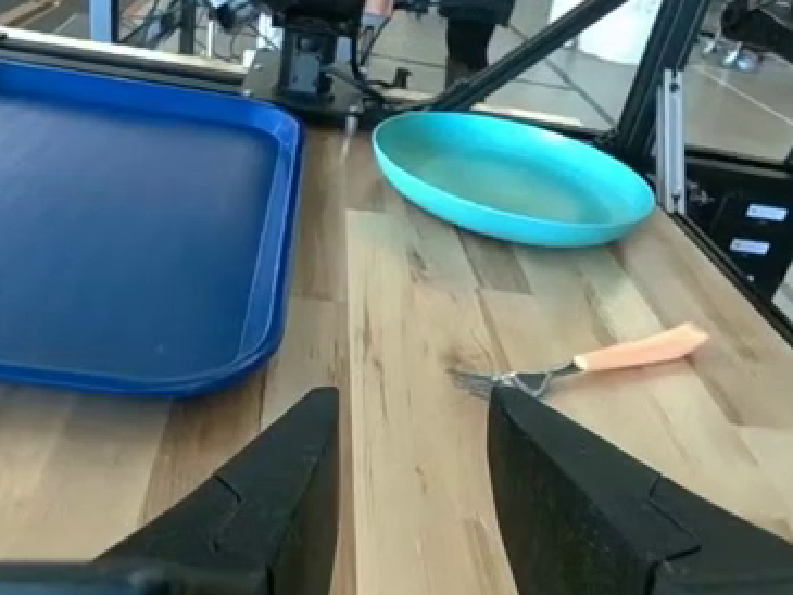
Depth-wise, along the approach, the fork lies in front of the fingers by 0.32 metres.
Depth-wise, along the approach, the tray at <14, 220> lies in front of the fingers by 0.35 metres.
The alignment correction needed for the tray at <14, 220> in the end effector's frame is 0.24 metres left and 0.05 metres down.
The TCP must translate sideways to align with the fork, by 0.19 metres right.
